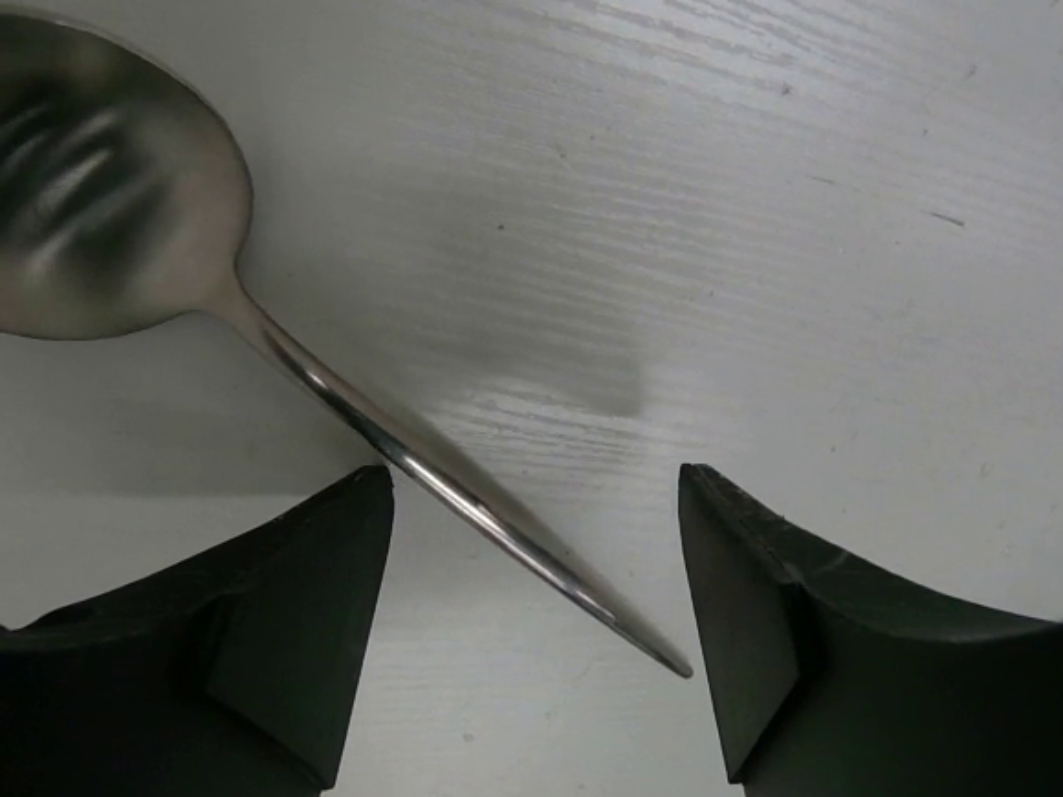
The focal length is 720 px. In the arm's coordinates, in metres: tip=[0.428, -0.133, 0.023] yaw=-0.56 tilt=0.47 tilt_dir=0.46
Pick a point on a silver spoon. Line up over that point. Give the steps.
Silver spoon: pixel (109, 196)
Where the gripper would land: (519, 456)
Gap right in the image ~ -0.063 m
Gap up in the image ~ 0.062 m
Image right, in the arm's axes = (cos(yaw), sin(yaw)) = (cos(-0.56), sin(-0.56)) = (0.847, -0.531)
Image up, in the arm's axes = (-sin(yaw), cos(yaw)) = (0.531, 0.847)
Move = gap right * image right + gap up * image up = -0.063 * (0.847, -0.531) + 0.062 * (0.531, 0.847) = (-0.020, 0.086) m
Goal = tip + move = (0.428, -0.133) + (-0.020, 0.086) = (0.408, -0.047) m
Length of the move = sqrt((-0.020)**2 + 0.086**2) = 0.088 m
Lined up before the move (within 0.02 m)? 0.088 >= 0.02, so no
